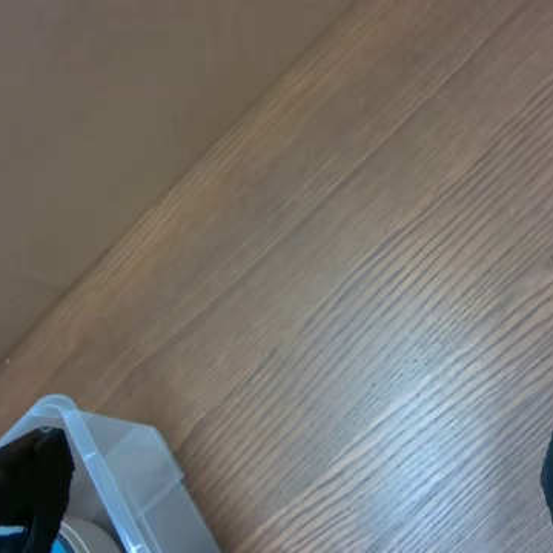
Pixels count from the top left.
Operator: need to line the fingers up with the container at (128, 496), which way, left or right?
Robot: left
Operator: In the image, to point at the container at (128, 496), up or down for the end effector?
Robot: down
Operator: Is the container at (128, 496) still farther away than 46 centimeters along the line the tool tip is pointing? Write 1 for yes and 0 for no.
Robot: 0
